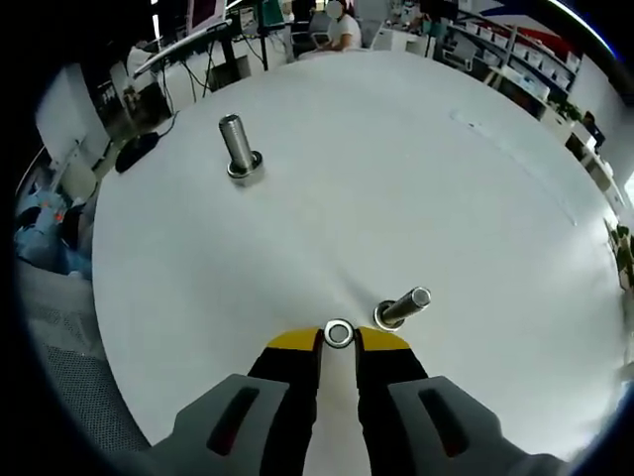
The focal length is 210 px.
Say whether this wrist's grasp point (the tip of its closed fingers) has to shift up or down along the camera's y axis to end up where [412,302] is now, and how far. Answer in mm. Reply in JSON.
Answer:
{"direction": "up", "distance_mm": 30}

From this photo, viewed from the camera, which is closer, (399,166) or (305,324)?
(305,324)

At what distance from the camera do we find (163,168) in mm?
212

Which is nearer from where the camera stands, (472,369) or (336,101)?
(472,369)

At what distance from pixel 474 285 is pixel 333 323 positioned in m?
0.112

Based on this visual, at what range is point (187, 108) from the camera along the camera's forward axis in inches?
12.56

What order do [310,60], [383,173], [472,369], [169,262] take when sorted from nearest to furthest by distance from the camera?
1. [472,369]
2. [169,262]
3. [383,173]
4. [310,60]

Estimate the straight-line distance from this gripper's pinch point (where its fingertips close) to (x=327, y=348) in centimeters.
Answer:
2.2

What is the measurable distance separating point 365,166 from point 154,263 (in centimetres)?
22.5

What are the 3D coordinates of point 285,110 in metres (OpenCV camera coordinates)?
(-0.065, -0.182, 0.259)

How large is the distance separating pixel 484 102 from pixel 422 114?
0.324 meters

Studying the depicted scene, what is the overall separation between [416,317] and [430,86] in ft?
1.576

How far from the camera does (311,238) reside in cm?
15.5

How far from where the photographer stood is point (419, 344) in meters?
0.116

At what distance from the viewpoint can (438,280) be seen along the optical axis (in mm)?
137

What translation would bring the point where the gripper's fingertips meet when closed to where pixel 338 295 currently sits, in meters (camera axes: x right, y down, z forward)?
(-0.007, -0.017, 0.006)

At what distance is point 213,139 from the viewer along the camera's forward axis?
23.2cm

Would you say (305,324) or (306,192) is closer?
(305,324)

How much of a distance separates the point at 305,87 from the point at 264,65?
149.7 cm

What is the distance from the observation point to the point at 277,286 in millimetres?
137

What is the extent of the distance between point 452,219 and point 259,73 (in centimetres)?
53.9

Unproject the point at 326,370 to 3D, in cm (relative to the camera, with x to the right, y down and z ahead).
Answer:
(-0.3, 8.2, 11.0)

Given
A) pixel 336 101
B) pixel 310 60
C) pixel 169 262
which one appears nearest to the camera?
pixel 169 262

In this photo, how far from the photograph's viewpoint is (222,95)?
0.326 metres

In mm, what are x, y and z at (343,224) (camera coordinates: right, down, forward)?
(9, -9, 161)

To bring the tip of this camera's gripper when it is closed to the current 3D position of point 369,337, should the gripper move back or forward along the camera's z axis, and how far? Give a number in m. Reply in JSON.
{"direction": "back", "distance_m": 0.035}

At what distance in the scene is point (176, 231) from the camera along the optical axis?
0.160 m
